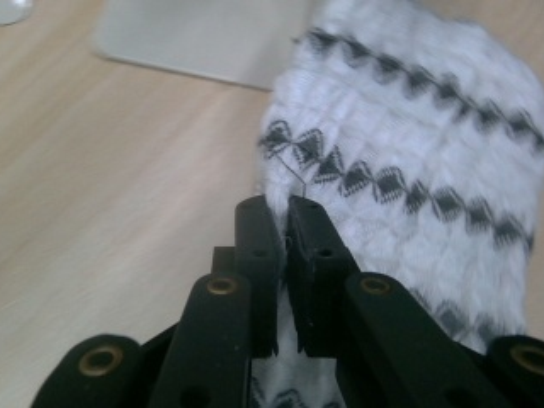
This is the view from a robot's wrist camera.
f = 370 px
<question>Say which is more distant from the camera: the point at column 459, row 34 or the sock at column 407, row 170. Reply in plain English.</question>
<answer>The point at column 459, row 34 is farther.</answer>
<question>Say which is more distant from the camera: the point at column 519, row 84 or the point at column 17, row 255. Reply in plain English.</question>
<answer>The point at column 519, row 84 is farther.</answer>
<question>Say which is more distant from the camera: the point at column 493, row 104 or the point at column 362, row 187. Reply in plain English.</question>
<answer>The point at column 493, row 104 is farther.</answer>
